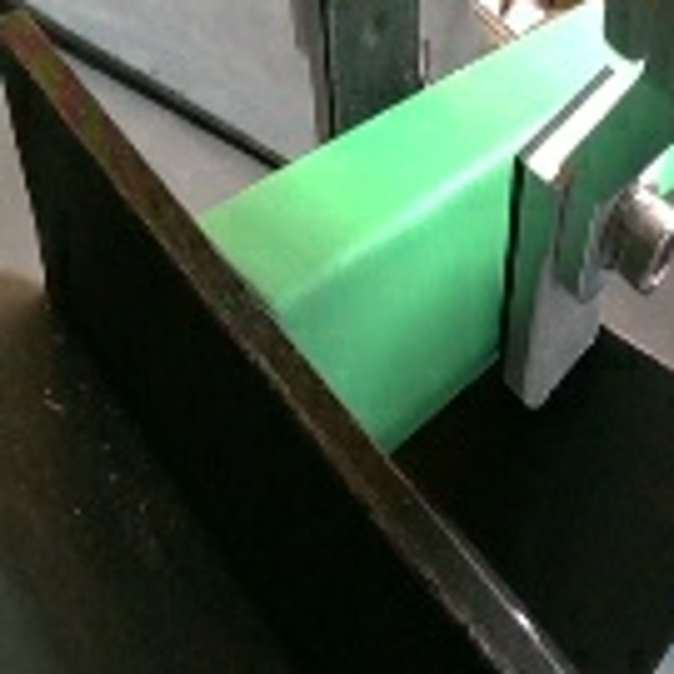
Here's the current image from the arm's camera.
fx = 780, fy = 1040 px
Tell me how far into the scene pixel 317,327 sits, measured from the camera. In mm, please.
113 mm

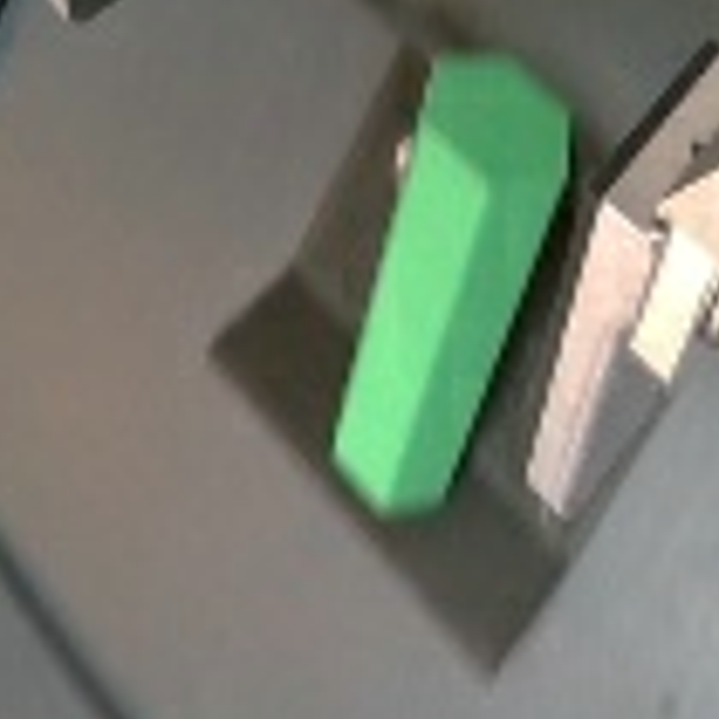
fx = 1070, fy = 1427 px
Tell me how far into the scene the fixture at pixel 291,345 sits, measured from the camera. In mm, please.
355 mm

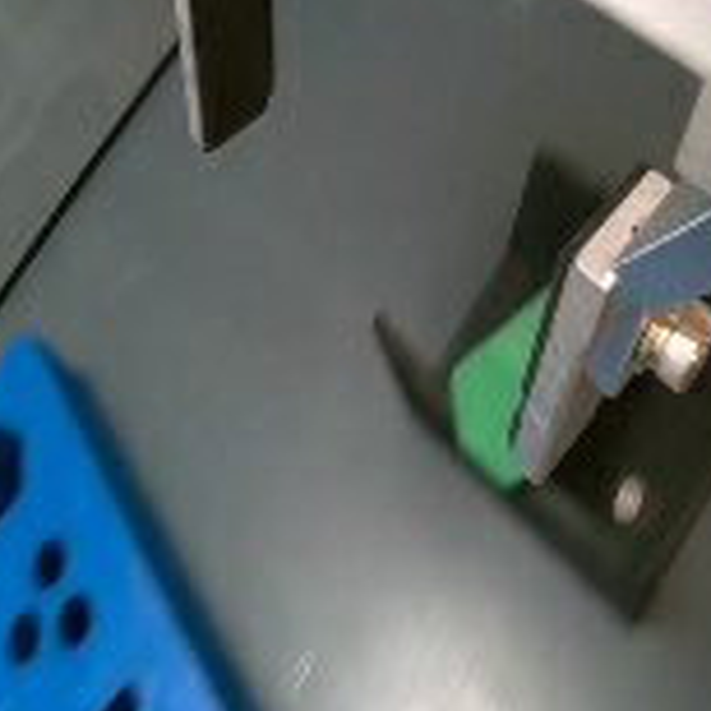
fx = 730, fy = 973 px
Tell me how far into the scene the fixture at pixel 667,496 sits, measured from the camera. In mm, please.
301 mm

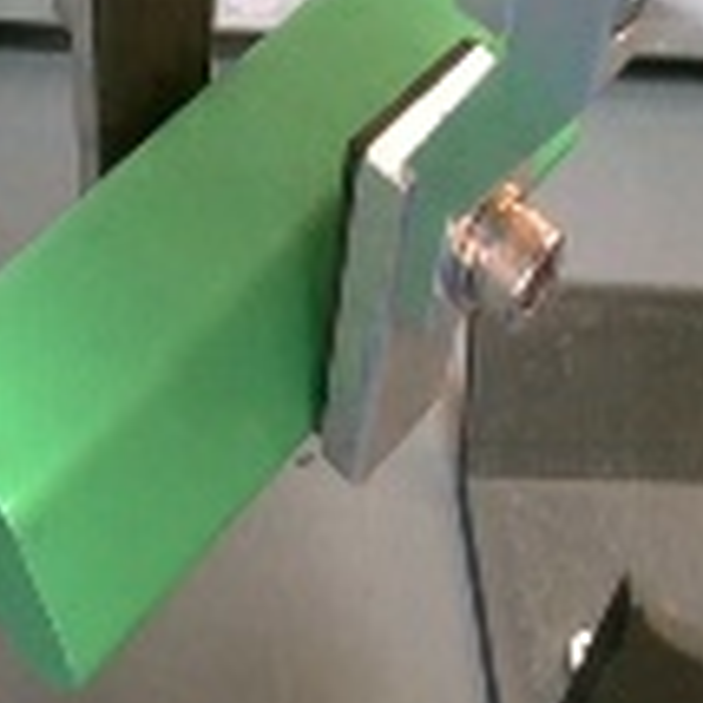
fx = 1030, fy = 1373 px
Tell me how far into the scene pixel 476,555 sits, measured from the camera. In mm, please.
275 mm

